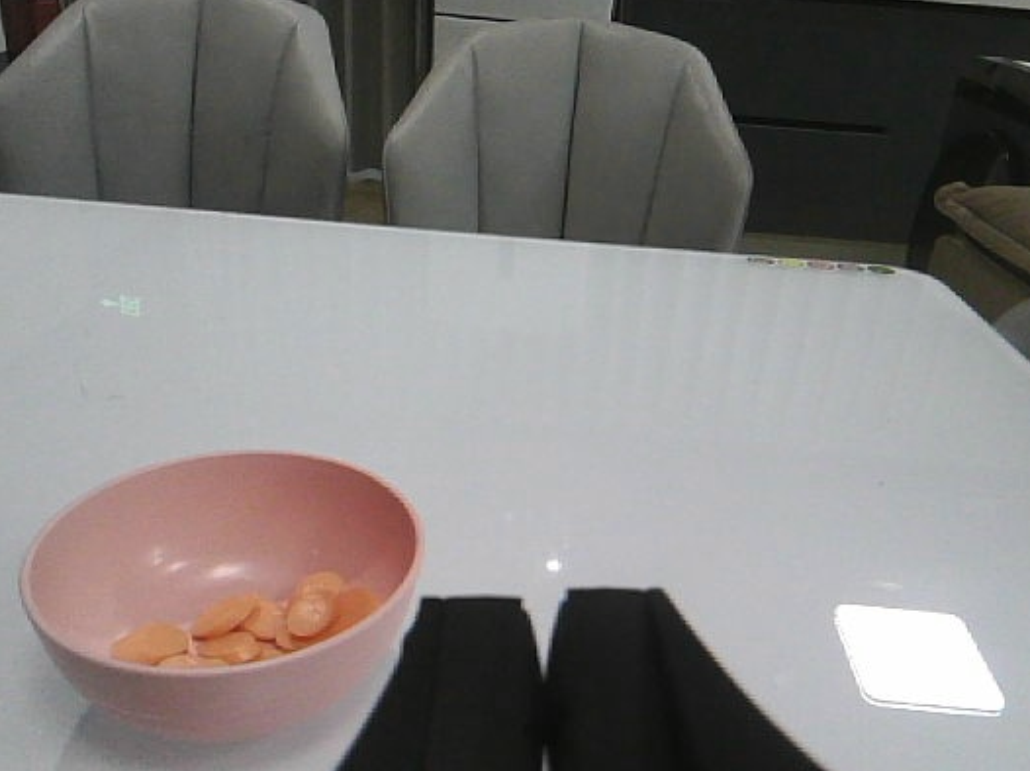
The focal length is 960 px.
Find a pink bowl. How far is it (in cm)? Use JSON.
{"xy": [177, 535], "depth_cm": 38.4}
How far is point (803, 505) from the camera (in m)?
0.503
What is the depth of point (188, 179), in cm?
134.0
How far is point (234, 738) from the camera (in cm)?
30.5
